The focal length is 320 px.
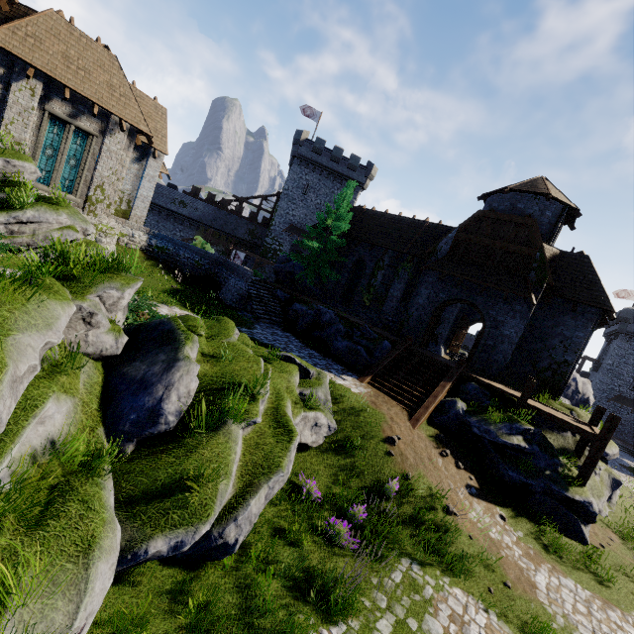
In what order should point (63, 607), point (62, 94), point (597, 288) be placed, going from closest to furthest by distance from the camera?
point (63, 607), point (62, 94), point (597, 288)

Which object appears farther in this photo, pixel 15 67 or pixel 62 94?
pixel 62 94

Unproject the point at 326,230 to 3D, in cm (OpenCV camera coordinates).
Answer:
(83, -768, 2809)

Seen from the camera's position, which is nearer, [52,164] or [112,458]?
[112,458]

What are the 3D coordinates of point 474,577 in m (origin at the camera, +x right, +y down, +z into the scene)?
(4.13, 6.83, 8.33)

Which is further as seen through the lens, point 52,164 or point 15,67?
point 52,164

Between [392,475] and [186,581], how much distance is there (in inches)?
272

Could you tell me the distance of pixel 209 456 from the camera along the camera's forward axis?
6.32 meters

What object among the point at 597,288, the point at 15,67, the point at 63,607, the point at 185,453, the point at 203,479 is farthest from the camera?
the point at 597,288

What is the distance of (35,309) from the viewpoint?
4922 mm

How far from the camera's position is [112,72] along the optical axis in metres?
17.5

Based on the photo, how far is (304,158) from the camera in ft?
137

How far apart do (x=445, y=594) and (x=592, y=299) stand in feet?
58.3

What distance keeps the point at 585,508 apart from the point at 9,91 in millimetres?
30251

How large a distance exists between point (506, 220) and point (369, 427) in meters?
14.6

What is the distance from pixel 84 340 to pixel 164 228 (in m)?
41.1

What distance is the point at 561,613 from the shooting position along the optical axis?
324 inches

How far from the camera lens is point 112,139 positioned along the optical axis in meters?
17.6

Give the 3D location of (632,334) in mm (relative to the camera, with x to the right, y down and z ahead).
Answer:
(39781, 2186, 39969)

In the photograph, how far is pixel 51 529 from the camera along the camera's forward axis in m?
4.11

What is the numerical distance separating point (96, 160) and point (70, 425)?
715 inches

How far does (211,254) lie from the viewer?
2255cm

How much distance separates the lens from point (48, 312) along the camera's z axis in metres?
5.20
